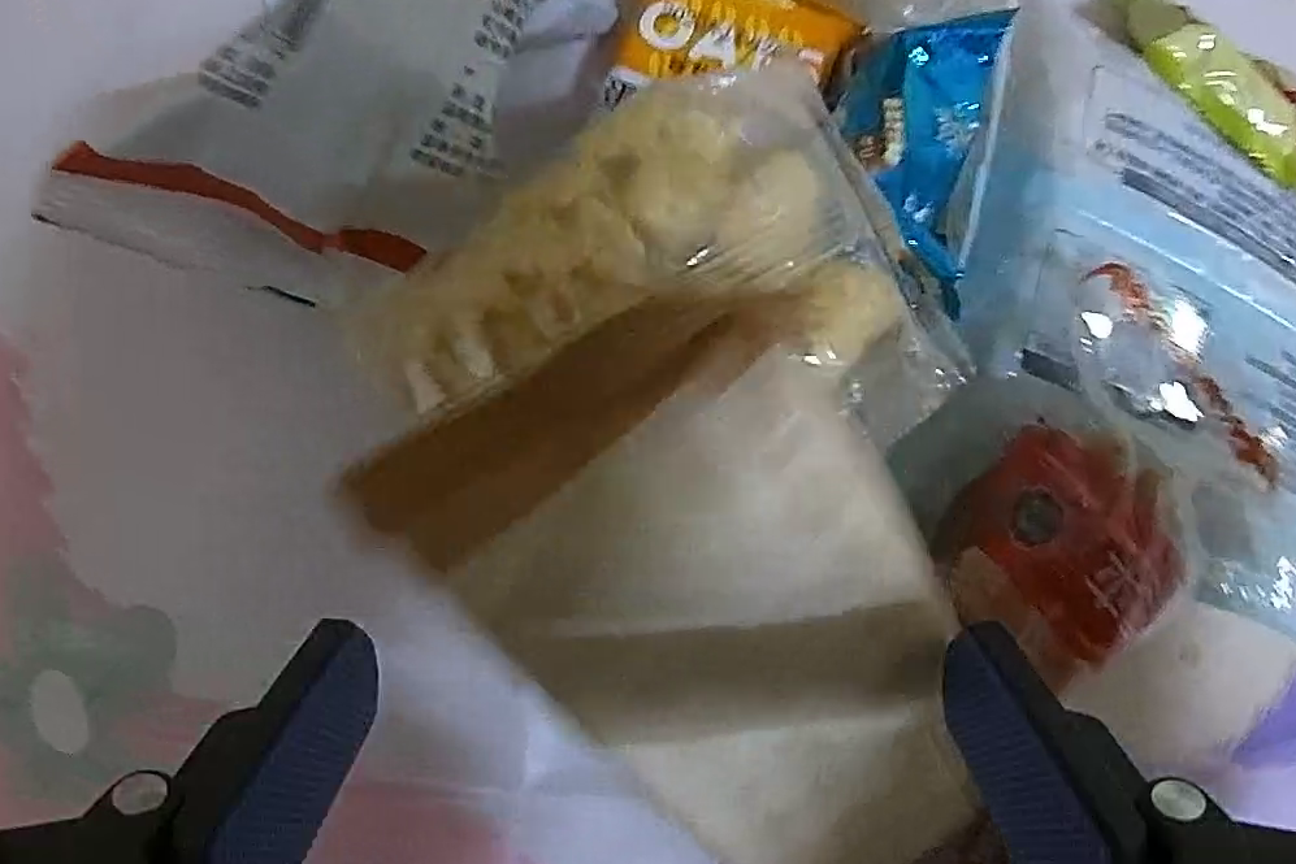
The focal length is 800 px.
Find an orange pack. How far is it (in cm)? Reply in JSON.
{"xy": [722, 39], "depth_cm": 15.0}
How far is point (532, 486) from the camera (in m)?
0.096
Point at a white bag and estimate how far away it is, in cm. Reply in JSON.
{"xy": [397, 33], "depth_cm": 10.1}
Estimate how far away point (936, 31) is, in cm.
13.3
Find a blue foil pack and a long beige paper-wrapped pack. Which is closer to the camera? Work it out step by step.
Blue foil pack: at (917, 124), depth ≈ 13.5 cm
Long beige paper-wrapped pack: at (722, 604), depth ≈ 10.4 cm
Depths: 10.4 < 13.5
Closer: long beige paper-wrapped pack
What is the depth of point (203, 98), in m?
0.096
